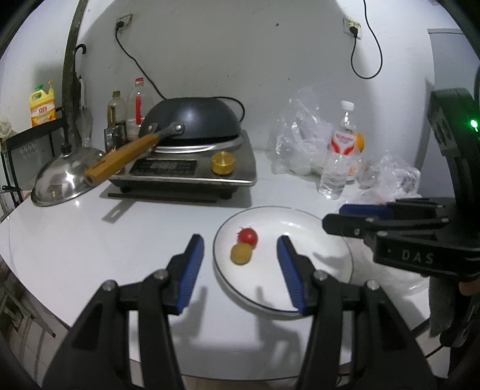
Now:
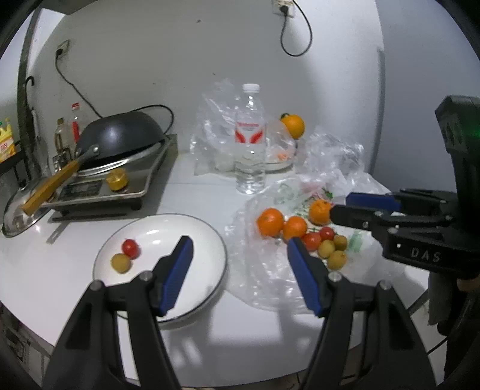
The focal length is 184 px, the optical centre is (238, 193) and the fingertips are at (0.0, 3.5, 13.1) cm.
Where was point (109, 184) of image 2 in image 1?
[213, 167]
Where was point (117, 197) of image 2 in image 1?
[222, 182]
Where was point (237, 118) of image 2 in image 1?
[333, 129]
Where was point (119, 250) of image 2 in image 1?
[235, 239]
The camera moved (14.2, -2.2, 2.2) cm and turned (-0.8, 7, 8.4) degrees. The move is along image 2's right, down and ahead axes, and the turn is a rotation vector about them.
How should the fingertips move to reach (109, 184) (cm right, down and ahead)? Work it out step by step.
Same point in image 1: (213, 167)
Lens distortion: too large to triangulate
Estimated depth ~ 25.7 cm
Right of the camera ~ -21.9 cm
Down from the camera ~ -1.5 cm
From the fingertips = (right, down, depth) - fingertips = (-21.9, -1.5, 25.7) - (0.0, 3.5, 13.1) = (-21.9, -5.0, 12.6) cm
Between the fingers? no
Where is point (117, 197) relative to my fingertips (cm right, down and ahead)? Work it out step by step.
Same point in image 1: (222, 182)
Lens distortion: too large to triangulate
Estimated depth ~ 26.5 cm
Right of the camera ~ -20.5 cm
Down from the camera ~ 0.6 cm
From the fingertips = (right, down, depth) - fingertips = (-20.5, 0.6, 26.5) - (0.0, 3.5, 13.1) = (-20.5, -2.9, 13.4) cm
Between the fingers? no
